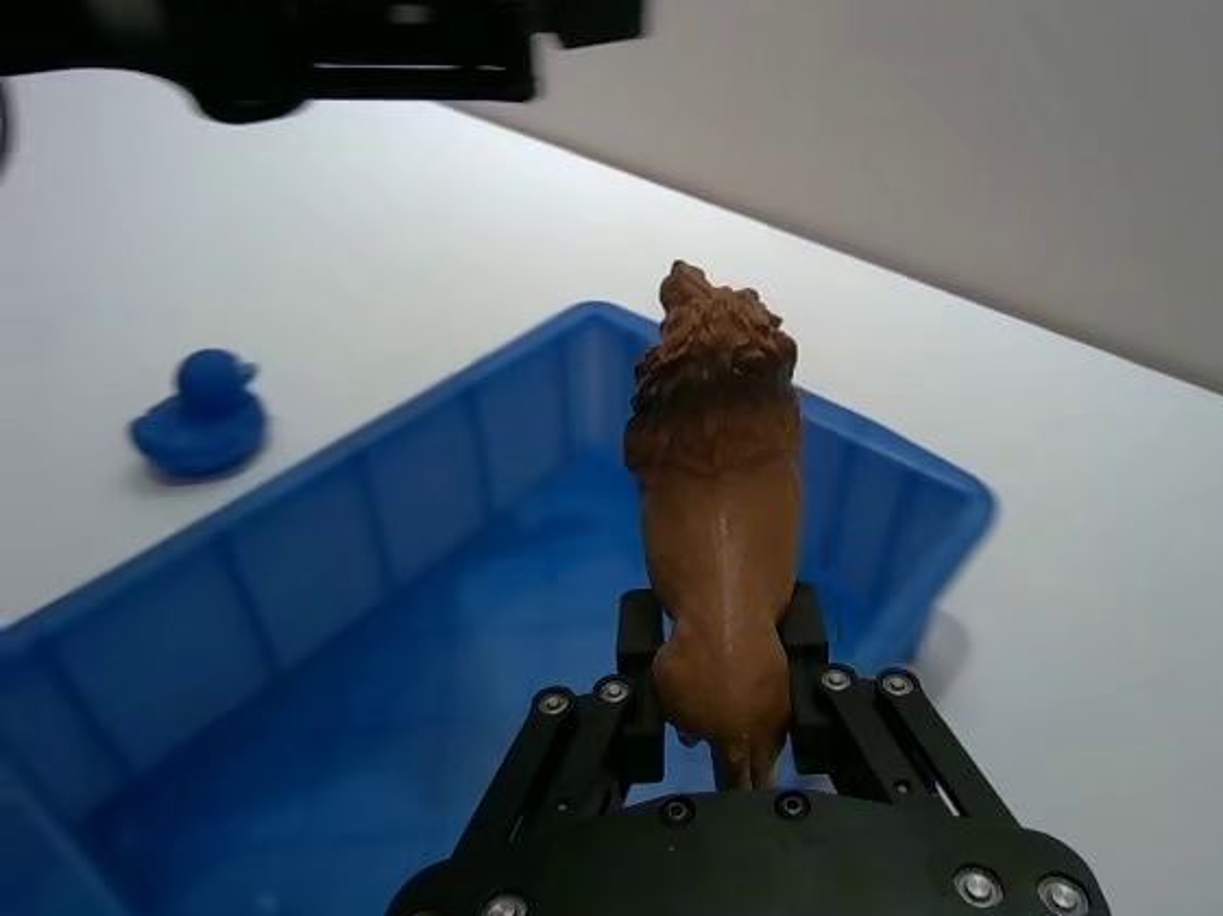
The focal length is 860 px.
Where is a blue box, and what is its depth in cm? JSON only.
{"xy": [916, 474], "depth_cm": 28.5}
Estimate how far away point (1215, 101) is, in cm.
39.9
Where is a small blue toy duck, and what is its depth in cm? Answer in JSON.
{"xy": [203, 417], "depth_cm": 35.6}
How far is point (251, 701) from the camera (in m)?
0.279
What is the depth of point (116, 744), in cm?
24.7
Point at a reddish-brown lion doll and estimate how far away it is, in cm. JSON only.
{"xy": [718, 465], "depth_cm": 16.0}
